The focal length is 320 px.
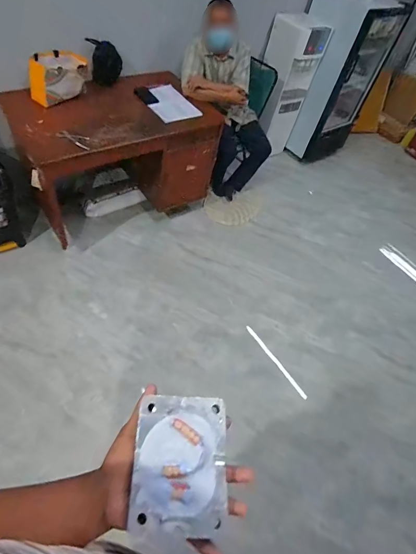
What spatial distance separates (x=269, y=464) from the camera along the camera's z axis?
1510 mm

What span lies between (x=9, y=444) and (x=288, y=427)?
1215 millimetres

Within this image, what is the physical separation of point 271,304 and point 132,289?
83.2cm

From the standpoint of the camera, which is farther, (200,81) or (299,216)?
(299,216)

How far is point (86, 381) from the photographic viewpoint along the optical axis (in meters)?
1.563

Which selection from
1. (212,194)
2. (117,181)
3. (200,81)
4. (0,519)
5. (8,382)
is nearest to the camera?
(0,519)

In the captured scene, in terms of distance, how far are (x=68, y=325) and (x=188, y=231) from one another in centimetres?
95.1

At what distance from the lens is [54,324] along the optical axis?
5.321 feet

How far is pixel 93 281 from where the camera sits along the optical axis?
6.139 feet

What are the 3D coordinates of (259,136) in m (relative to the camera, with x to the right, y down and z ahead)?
(0.359, -0.991, 2.214)

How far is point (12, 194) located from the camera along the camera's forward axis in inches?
62.77

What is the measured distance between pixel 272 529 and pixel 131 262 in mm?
1454

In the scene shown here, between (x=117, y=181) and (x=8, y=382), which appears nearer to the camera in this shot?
(x=8, y=382)

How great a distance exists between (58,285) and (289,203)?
171.3cm

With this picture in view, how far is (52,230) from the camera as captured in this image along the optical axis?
6.167 ft

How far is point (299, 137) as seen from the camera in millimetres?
2649

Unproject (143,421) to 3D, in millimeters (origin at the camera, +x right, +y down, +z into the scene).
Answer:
(-80, 176, 409)

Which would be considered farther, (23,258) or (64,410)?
(23,258)

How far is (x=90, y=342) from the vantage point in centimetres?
164.6

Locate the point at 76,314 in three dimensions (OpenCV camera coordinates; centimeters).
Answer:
(-69.1, 19.1, 168.4)

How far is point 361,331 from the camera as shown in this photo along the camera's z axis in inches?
75.43

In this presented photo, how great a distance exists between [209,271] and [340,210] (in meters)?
1.144

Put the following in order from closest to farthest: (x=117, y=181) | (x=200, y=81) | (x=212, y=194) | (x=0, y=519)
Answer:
(x=0, y=519), (x=200, y=81), (x=117, y=181), (x=212, y=194)
